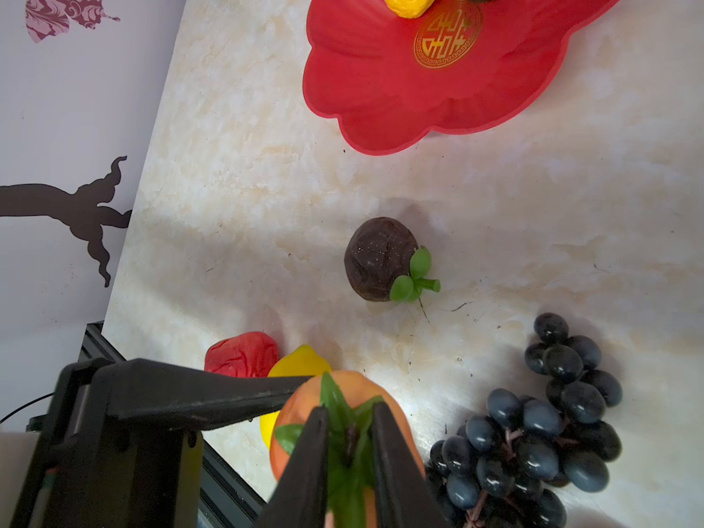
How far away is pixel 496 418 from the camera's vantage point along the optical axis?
172mm

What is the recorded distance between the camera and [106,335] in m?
0.549

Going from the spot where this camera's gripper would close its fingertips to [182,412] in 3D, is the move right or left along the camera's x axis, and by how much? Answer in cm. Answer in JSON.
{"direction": "left", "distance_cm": 6.5}

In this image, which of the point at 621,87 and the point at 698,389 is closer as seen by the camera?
the point at 698,389

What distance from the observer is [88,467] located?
103 millimetres

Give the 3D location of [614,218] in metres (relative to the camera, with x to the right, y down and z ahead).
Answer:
(0.166, -0.027, 0.188)

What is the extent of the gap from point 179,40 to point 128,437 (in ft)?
2.213

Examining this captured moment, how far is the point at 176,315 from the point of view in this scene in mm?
433

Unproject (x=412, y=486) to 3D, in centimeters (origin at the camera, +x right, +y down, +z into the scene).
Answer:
(1.3, 4.5, 6.6)

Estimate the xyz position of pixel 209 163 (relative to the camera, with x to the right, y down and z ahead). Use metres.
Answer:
(-0.215, -0.141, 0.438)

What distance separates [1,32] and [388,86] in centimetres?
61.0

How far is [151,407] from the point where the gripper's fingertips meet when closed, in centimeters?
7.7

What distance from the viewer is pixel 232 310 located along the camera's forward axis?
369mm

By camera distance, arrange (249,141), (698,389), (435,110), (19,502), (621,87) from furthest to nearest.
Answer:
(249,141) → (435,110) → (621,87) → (698,389) → (19,502)

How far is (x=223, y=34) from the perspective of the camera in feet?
1.526

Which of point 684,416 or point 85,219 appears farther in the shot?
point 85,219

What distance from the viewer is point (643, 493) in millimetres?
169

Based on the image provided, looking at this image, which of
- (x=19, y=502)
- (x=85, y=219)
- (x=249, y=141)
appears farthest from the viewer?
(x=85, y=219)

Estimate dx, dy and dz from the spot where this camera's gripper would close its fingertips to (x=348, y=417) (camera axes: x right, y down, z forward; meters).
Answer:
(-0.001, 0.002, 0.006)

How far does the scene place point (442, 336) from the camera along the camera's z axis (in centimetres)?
23.4

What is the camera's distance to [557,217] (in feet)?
0.668

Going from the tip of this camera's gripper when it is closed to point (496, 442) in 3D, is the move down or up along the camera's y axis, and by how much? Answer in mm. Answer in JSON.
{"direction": "down", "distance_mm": 45}

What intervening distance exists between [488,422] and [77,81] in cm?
76.1

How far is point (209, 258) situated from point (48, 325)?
419mm

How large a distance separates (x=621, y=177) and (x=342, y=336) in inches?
9.17

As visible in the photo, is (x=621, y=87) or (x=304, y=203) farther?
(x=304, y=203)

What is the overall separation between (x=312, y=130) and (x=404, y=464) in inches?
12.95
